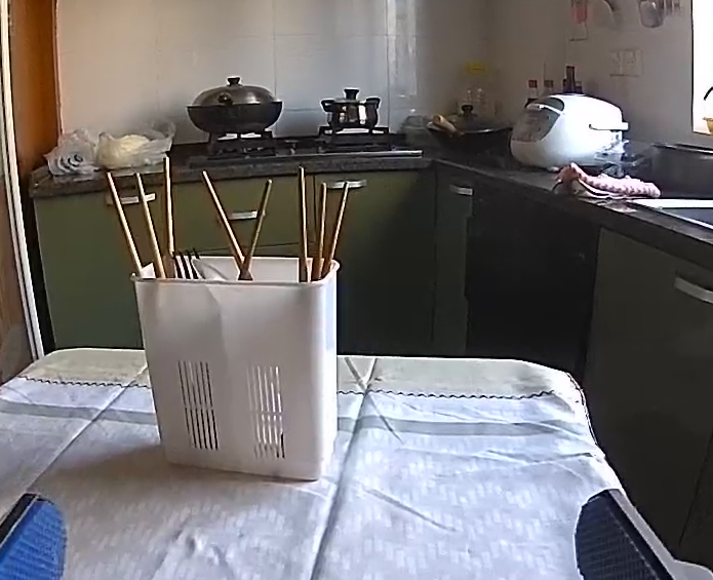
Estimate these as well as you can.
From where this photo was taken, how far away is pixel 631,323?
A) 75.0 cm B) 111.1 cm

B

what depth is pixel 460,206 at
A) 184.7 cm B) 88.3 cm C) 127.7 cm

A

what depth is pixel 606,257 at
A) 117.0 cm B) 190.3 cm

A

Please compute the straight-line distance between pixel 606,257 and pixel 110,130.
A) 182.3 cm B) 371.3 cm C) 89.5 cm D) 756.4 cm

A

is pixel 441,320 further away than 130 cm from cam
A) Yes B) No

A

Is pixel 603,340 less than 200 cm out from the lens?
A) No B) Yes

B

